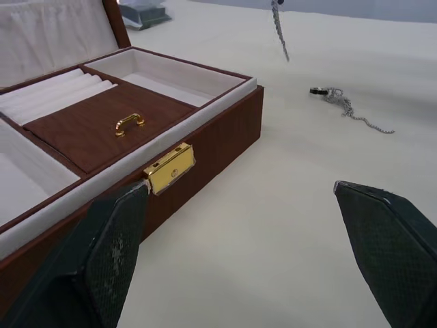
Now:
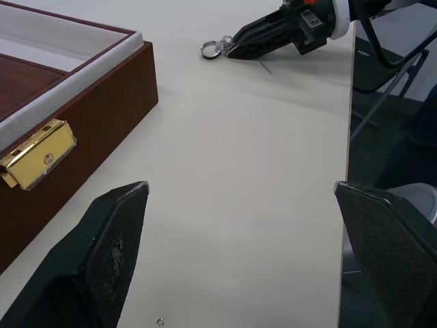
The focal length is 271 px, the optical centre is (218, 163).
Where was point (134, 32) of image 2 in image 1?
[251, 78]
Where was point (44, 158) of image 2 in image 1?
[171, 172]
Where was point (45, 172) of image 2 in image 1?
[169, 183]
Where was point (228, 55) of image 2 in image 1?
[331, 100]
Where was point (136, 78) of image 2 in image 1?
[247, 116]
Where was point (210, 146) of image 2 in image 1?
[305, 184]
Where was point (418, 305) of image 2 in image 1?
on the gripper
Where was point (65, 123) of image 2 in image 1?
[190, 147]
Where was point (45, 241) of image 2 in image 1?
[157, 239]
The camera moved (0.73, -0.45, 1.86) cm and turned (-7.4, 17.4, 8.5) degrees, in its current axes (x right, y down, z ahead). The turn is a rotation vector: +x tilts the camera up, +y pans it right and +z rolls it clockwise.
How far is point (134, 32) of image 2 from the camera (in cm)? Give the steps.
Same point in image 1: (251, 78)
Lens distortion: small
Without the rotation = (251, 78) rotated by (7.4, -17.4, -8.5) degrees = (151, 38)
Shift in x = 151 - 134 = 17 px
Pixels from centre = 151 - 218 = -67 px
Depth = (focal length * move right - pixels from centre * move ahead) / shift = (271 * 0.73 - (-67) * 1.86) / 17 = (197.83 - (-124.62)) / 17 = 322.45 / 17 = 19.0 cm
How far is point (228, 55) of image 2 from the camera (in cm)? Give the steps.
Same point in image 1: (331, 100)
Lens distortion: small
Without the rotation = (331, 100) rotated by (7.4, -17.4, -8.5) degrees = (233, 58)
Shift in x = 233 - 228 = 5 px, too small to triangulate
Estimated depth ~ 28.4 cm
